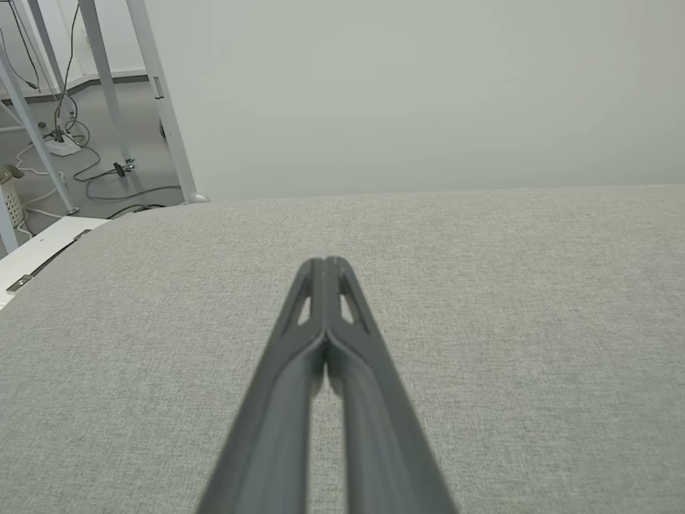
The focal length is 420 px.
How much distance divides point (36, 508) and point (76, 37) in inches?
119.73

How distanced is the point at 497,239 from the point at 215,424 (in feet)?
0.88

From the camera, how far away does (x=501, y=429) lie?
0.760 feet

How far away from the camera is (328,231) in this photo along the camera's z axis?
1.307 ft

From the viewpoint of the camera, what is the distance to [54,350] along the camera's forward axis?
0.30 metres

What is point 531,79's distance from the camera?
597 millimetres

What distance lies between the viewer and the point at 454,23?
561mm

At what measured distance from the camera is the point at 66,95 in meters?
2.21

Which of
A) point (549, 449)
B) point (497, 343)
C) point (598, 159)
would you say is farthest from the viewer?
point (598, 159)

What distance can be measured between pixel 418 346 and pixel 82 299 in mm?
288

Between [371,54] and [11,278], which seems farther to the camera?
[11,278]

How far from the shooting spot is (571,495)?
0.20 metres

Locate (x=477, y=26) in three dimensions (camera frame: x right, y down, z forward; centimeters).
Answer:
(18.2, -31.0, 56.1)

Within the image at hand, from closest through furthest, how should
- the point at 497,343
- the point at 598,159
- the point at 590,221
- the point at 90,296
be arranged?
the point at 497,343 → the point at 90,296 → the point at 590,221 → the point at 598,159

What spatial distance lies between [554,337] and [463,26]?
1.518 ft

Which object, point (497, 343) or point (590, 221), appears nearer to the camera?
point (497, 343)

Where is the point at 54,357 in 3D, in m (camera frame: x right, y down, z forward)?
(-0.213, 0.075, 0.292)

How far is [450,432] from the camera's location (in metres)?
0.23

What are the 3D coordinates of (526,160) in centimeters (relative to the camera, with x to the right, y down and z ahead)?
(28.7, -15.2, 67.0)

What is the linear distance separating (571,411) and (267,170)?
0.60m

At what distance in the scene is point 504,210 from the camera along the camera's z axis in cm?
41.9

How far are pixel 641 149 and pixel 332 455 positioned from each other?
673mm

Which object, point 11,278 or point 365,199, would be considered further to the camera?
point 11,278
